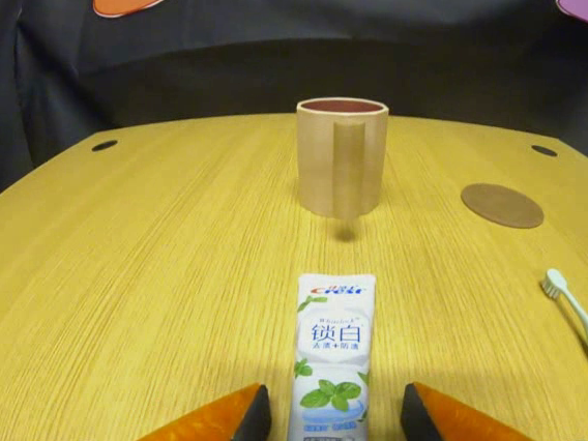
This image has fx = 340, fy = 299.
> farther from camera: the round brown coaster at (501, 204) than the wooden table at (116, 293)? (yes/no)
yes
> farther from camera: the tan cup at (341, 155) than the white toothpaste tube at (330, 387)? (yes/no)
yes
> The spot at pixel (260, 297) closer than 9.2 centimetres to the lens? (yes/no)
no
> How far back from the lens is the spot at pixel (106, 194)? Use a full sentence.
Seen from the camera, the spot at pixel (106, 194) lies at a depth of 36.9 centimetres.
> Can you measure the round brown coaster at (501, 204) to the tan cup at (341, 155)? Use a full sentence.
The actual distance between the round brown coaster at (501, 204) and the tan cup at (341, 155) is close to 19.5 centimetres.
